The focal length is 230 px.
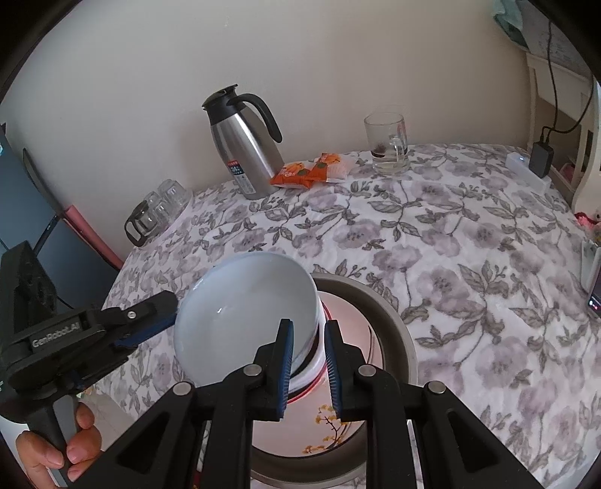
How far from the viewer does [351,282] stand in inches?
9.53

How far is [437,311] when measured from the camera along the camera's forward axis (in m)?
0.244

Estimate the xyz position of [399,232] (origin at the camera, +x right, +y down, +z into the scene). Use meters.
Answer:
(0.145, -0.051, 0.333)

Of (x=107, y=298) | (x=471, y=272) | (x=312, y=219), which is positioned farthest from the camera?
(x=107, y=298)

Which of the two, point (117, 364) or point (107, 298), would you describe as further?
point (107, 298)

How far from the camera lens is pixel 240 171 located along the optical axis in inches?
18.66

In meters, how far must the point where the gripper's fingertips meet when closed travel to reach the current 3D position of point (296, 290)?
0.036

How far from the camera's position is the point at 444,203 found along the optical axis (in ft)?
1.087

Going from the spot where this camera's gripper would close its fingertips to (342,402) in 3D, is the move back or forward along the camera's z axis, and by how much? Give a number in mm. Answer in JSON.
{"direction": "back", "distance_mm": 64}

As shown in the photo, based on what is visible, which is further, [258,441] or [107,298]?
[107,298]

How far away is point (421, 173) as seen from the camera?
39.4 centimetres

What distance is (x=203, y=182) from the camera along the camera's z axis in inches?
28.08

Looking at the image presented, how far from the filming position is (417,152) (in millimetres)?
442

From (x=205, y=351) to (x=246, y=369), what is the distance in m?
0.095

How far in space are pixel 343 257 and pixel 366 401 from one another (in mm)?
287

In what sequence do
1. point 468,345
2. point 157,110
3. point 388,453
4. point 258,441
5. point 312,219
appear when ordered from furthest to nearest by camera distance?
point 157,110
point 312,219
point 468,345
point 258,441
point 388,453

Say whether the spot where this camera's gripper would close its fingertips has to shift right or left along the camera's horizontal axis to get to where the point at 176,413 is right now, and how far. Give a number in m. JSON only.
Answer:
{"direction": "left", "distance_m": 0.040}

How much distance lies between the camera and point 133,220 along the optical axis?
1.965 feet

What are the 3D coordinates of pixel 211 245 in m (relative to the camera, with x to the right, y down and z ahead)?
(-0.209, -0.045, 0.489)

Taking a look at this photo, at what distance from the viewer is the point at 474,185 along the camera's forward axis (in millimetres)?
330

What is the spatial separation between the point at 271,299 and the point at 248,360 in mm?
49

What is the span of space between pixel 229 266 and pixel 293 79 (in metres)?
0.502

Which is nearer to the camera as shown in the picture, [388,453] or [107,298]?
[388,453]

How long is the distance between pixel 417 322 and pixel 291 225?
0.279 m

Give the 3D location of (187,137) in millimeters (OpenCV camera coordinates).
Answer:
(-368, -399, 576)

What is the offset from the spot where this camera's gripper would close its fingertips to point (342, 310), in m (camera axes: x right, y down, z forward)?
(0.038, 0.010, 0.102)
